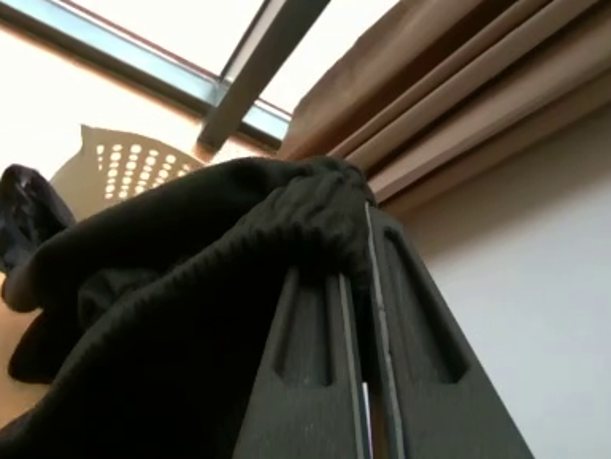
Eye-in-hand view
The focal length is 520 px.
deeper of point (481, 94) and point (19, 32) ... point (19, 32)
point (481, 94) to point (19, 32) straight line ... 3.6 ft
dist point (70, 32) to point (275, 113) ... 1.9 ft
camera depth of point (202, 57) ... 4.7 ft
farther from viewpoint point (70, 32) vs point (316, 72) ... point (316, 72)
